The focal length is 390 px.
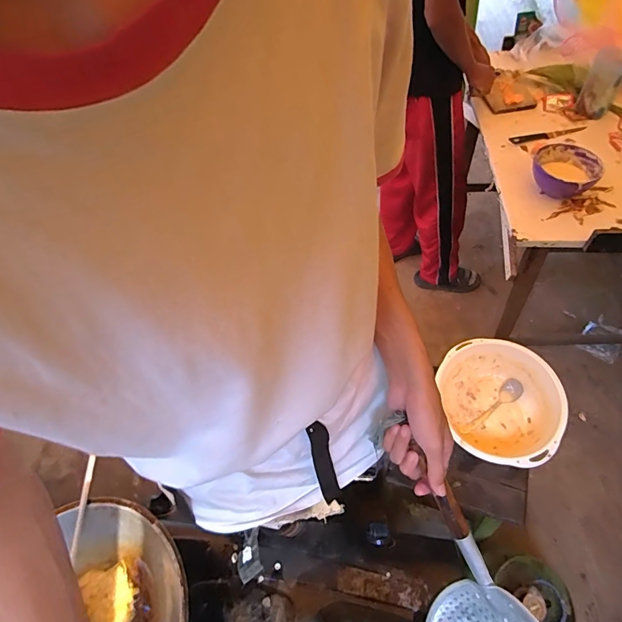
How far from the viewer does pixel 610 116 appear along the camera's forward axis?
1.01 m

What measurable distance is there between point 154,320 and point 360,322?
0.17 metres

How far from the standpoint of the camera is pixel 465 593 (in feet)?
1.62

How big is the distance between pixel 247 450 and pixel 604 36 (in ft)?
4.58

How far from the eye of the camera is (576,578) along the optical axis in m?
1.07

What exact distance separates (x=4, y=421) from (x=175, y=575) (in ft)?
1.58

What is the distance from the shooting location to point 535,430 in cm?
77.9

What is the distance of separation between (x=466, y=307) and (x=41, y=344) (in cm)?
155.3

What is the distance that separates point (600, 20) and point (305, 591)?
5.653ft

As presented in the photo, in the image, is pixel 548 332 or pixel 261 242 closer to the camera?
pixel 261 242

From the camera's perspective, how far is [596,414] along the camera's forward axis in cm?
128.3

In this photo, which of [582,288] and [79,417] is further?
[582,288]

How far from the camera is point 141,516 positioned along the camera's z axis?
65.3 centimetres

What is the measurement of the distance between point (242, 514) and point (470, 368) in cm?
59.3

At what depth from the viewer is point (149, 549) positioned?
63.6 cm

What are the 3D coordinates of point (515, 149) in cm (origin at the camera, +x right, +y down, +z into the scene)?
(55.8, -43.8, 99.2)

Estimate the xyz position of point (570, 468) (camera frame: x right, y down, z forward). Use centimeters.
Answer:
(86.2, 51.7, 123.4)

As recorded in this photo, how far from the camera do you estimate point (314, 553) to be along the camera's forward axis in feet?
2.25

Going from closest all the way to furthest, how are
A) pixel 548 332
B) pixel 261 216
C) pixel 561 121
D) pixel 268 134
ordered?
pixel 268 134 → pixel 261 216 → pixel 561 121 → pixel 548 332

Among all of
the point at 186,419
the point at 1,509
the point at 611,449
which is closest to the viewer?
the point at 186,419

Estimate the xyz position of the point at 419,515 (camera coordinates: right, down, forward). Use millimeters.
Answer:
(321, 585, 1127)

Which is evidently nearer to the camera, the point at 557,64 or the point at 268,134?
the point at 268,134

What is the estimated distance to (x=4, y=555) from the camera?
36.0 cm
